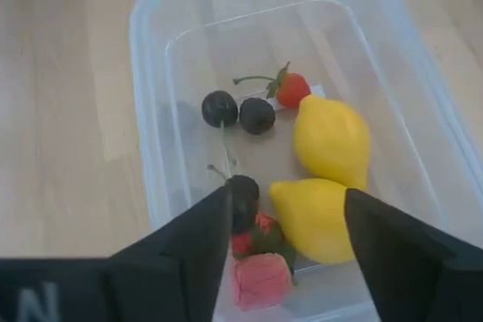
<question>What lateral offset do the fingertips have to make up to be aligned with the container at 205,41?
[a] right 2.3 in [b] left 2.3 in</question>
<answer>b</answer>
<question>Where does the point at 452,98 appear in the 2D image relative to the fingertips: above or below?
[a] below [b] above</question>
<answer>b</answer>
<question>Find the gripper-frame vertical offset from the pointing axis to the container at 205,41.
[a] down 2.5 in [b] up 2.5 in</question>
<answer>b</answer>
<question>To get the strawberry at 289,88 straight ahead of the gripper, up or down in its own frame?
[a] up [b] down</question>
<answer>a</answer>
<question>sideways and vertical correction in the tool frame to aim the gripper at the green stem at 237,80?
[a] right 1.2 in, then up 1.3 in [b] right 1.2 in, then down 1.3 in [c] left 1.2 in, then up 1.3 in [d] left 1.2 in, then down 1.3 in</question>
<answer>c</answer>
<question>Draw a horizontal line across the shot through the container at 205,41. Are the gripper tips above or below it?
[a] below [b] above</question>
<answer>a</answer>
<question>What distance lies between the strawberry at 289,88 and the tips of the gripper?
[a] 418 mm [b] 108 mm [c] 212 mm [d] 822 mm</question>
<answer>b</answer>
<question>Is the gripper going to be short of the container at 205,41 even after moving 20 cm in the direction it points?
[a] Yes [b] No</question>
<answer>b</answer>
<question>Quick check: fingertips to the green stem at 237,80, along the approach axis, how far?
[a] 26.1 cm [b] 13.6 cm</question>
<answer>b</answer>
